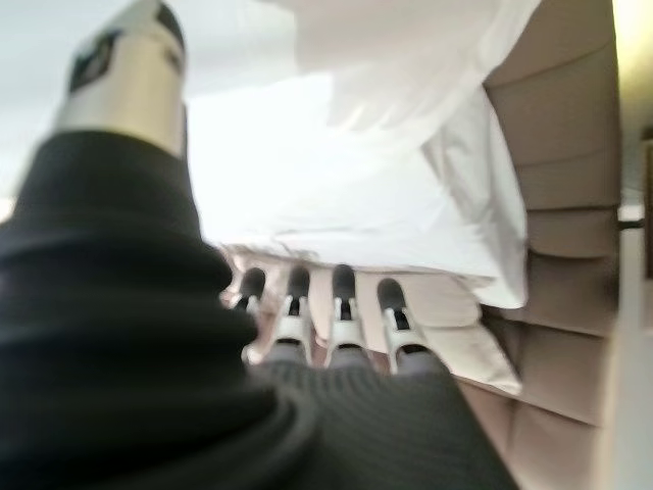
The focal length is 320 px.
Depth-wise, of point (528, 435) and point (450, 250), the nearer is point (450, 250).
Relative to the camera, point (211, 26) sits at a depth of 27 centimeters.
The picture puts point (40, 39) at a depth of 31 centimeters.
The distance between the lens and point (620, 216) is 67 centimeters.
